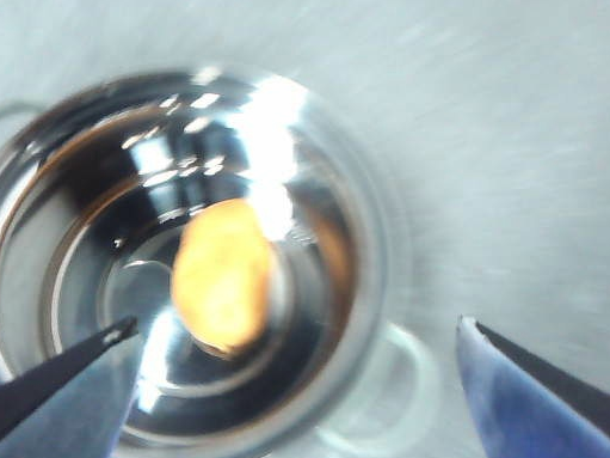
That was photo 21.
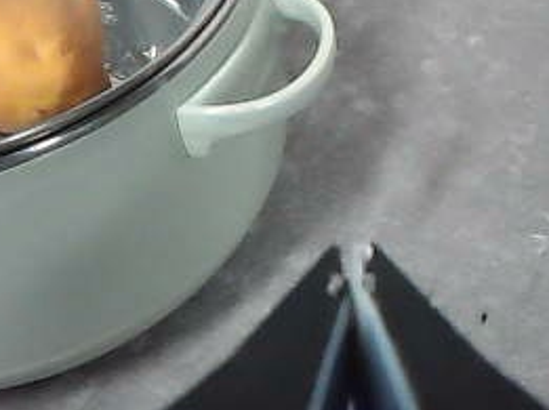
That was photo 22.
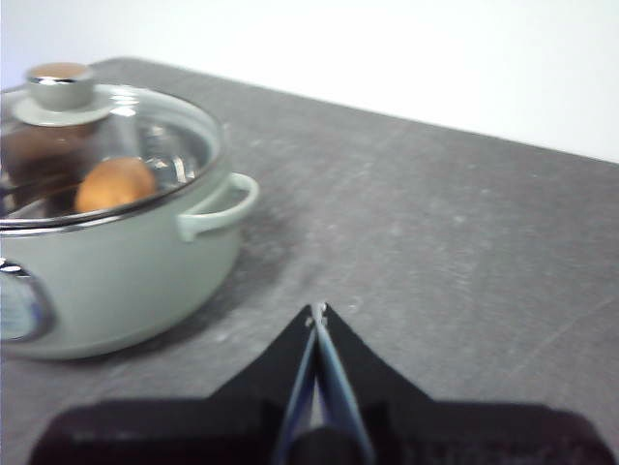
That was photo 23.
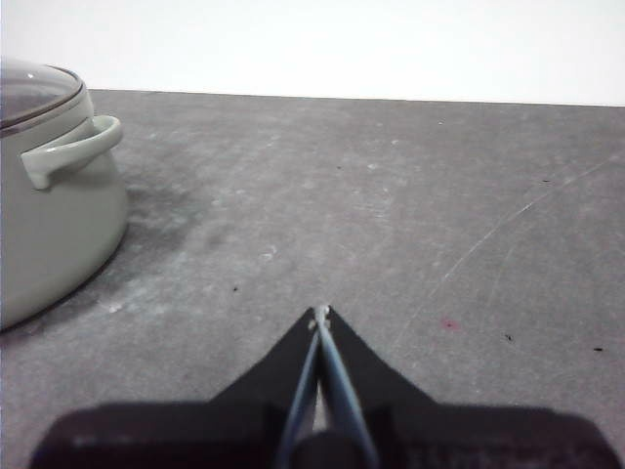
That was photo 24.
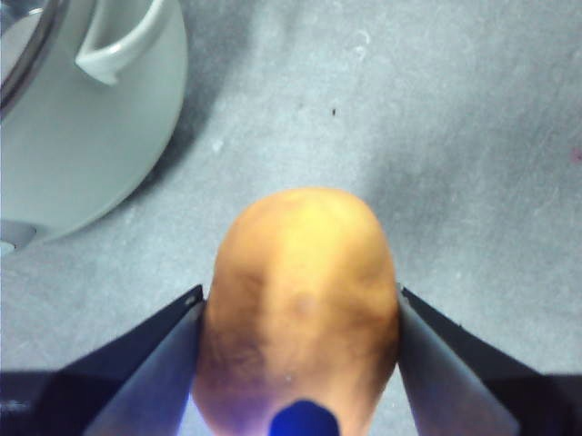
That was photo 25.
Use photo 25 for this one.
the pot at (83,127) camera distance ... 8 inches
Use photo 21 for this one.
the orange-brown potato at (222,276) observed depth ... 12 inches
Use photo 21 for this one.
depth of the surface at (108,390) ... 4 inches
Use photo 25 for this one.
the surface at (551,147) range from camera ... 10 inches
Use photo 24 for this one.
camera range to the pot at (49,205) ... 11 inches
